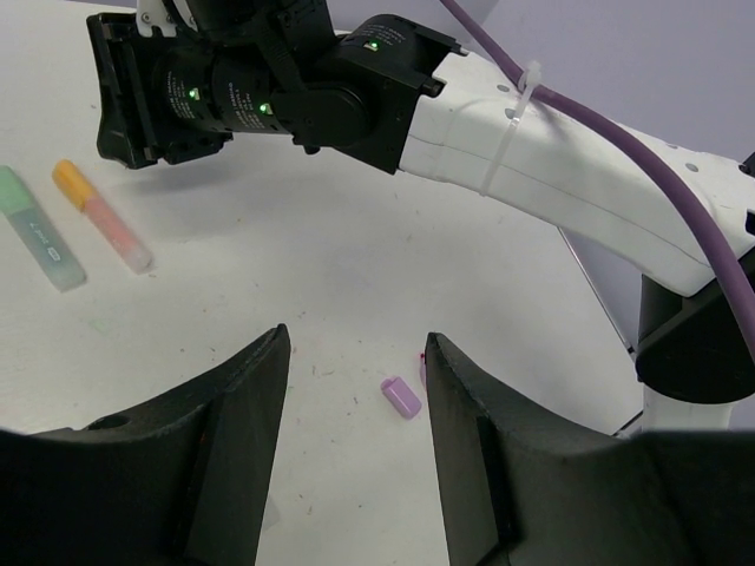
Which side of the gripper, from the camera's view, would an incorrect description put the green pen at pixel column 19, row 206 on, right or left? Right.
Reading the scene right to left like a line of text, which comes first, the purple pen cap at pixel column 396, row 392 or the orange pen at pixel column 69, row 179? The purple pen cap.
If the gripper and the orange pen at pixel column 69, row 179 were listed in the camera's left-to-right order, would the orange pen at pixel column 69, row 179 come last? No.
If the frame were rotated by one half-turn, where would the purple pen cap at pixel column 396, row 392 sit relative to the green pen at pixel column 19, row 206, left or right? Left.
